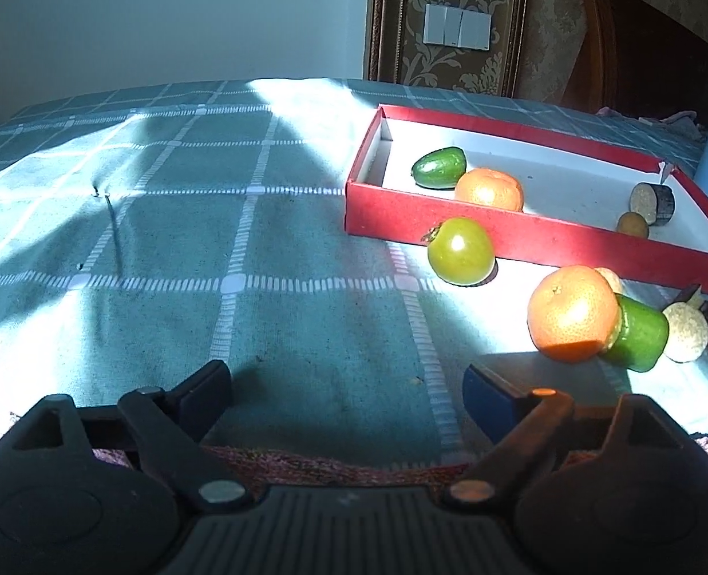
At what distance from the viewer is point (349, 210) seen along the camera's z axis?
240 mm

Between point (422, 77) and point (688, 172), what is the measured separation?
0.579m

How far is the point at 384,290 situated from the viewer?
0.702 ft

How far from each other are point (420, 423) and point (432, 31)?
0.860 metres

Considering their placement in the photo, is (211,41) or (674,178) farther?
(211,41)

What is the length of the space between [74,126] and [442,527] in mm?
552

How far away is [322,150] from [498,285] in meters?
0.210

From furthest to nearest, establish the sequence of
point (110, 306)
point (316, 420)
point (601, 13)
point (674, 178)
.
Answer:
1. point (601, 13)
2. point (674, 178)
3. point (110, 306)
4. point (316, 420)

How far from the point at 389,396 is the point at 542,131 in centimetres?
32.3

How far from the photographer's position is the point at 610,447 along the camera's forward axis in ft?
0.222

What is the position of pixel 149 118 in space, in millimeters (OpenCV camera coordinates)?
(-238, -193, 426)

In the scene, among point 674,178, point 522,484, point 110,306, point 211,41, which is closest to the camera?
point 522,484

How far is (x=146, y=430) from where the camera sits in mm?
77

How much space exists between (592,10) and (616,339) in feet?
3.732

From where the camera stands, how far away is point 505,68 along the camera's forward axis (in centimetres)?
88.1

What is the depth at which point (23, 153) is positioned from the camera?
34.7 cm

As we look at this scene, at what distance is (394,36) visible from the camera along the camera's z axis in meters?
0.747

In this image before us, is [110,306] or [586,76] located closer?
[110,306]

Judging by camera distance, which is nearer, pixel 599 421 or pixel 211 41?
pixel 599 421

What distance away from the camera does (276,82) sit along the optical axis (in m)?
0.564

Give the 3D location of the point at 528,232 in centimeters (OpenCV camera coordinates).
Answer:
(9.9, -3.0, 22.5)

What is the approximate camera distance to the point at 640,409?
0.082 metres

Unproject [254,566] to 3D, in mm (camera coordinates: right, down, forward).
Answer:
(-12, 36, 45)
